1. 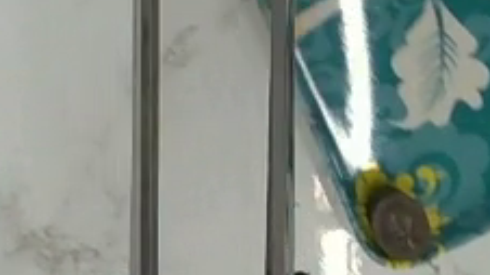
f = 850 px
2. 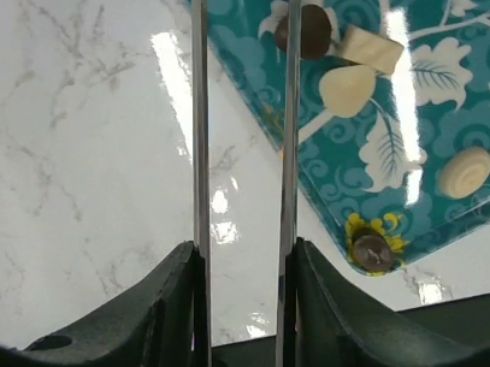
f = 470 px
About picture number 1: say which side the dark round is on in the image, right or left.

right

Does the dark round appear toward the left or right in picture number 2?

right

